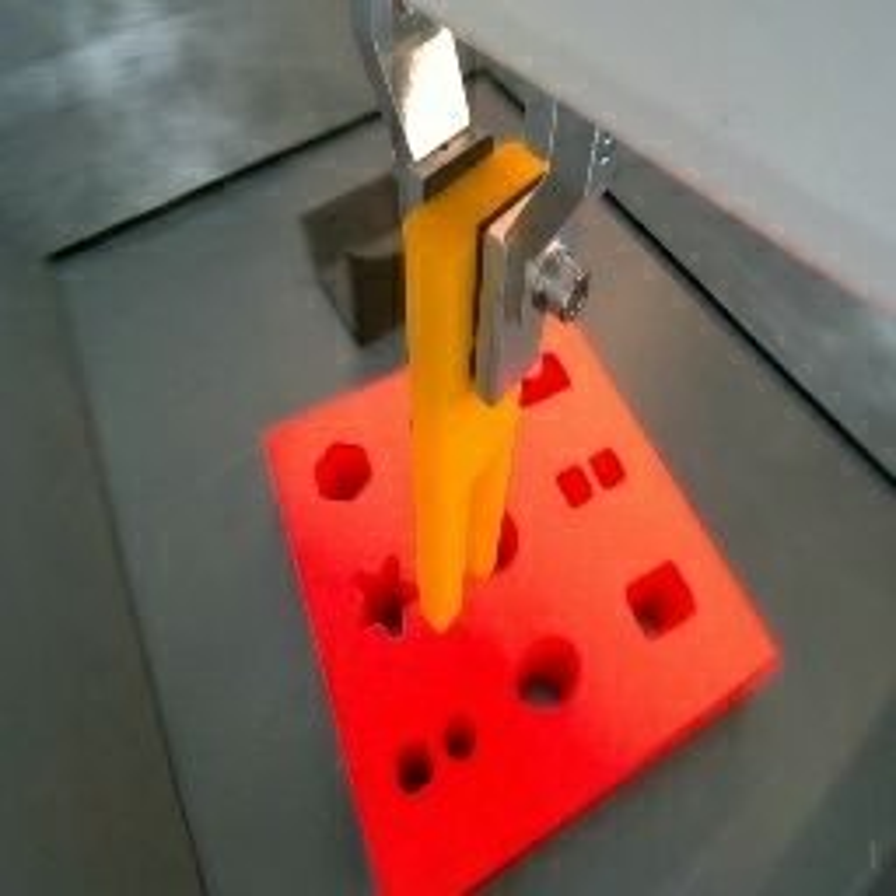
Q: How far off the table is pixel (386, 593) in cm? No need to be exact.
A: 3
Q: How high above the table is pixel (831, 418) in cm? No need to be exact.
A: 0
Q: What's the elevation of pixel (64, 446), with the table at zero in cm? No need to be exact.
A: 2
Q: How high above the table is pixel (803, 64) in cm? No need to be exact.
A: 31
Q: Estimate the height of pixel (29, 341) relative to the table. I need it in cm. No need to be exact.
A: 3
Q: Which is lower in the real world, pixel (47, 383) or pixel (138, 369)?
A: pixel (138, 369)
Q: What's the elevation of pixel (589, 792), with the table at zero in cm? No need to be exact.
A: 5
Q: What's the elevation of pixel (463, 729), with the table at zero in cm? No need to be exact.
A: 4
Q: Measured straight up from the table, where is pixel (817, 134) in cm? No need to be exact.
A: 30
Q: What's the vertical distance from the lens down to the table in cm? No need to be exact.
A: 34
